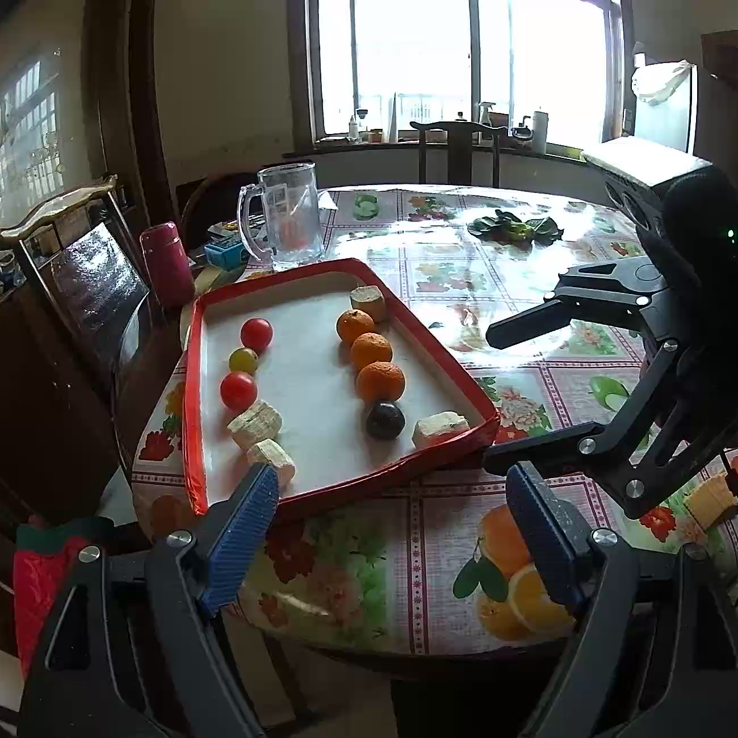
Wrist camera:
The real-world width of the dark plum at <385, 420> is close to 3 centimetres.
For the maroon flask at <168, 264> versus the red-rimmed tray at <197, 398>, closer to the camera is the red-rimmed tray.
